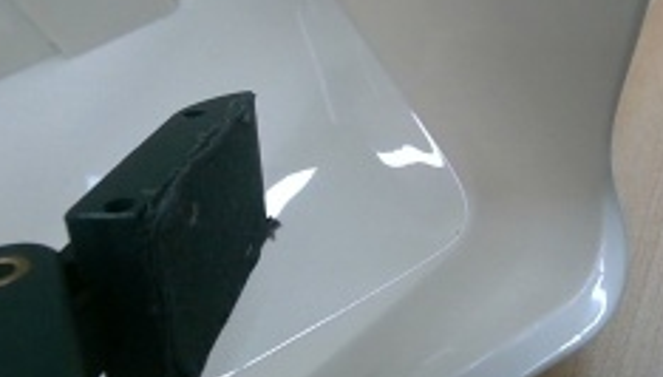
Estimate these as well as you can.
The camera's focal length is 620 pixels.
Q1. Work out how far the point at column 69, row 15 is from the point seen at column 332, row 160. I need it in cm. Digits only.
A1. 9.0

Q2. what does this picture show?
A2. A close-up of a shiny, pale tray-like dish with a black gripper part in front of it.

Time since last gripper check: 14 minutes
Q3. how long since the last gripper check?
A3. It has been 14 minutes since the last gripper check.

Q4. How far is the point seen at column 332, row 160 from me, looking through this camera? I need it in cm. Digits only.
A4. 17.1

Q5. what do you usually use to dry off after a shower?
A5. A towel

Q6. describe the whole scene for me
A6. A glossy off-white dish or tray with raised, curved edges fills most of the view, with bright reflections on its surface. Dark gripper parts come in from the lower left. A light wood-coloured surface shows along the right side.

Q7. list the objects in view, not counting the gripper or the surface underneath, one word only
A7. Tray

